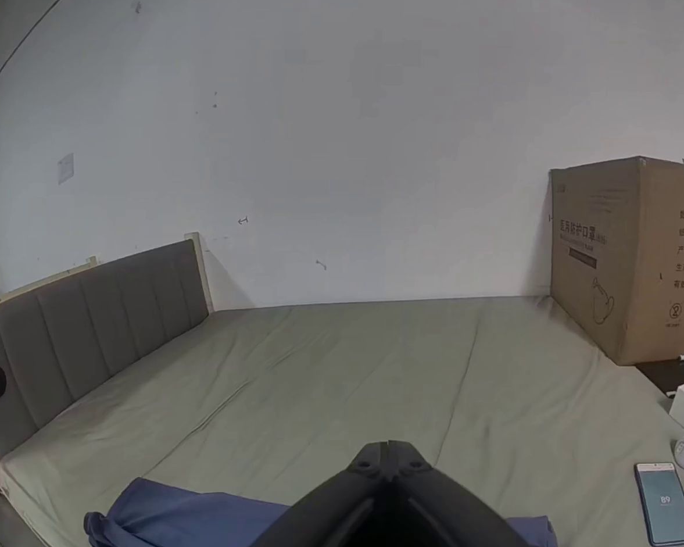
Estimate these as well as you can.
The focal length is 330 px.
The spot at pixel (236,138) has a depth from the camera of 133 cm.
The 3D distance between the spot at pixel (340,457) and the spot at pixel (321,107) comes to 120 cm.
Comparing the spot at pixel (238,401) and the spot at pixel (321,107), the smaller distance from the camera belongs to the spot at pixel (238,401).
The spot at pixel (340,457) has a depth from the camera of 48 cm.
